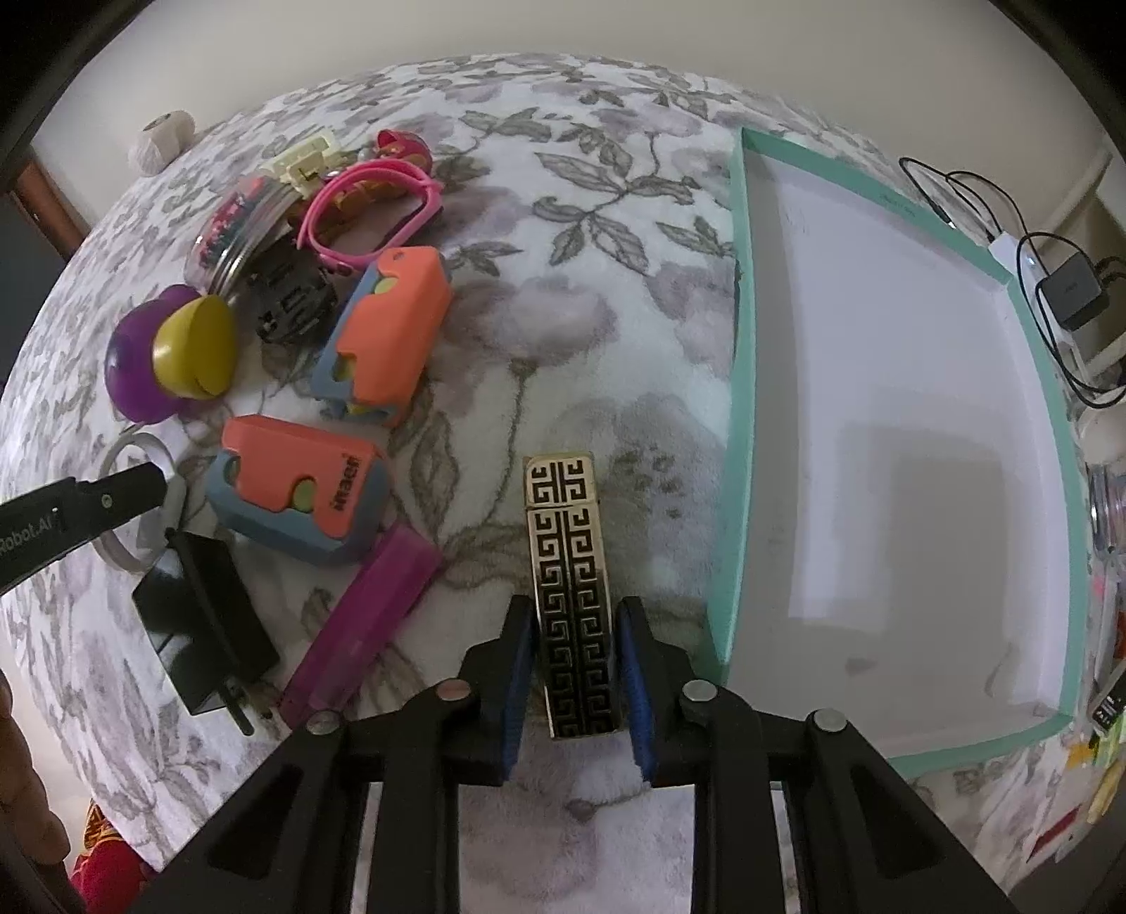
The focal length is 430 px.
Give an estimate of the distance between the magenta bar located at (x=363, y=619) and the gold-and-black patterned bar located at (x=571, y=591). Tell me briefly.

It comes to 6.3 centimeters.

Not the length, the width: how wide is the gold-and-black patterned bar located at (x=571, y=591)? Tell me briefly.

It measures about 2.0 centimeters.

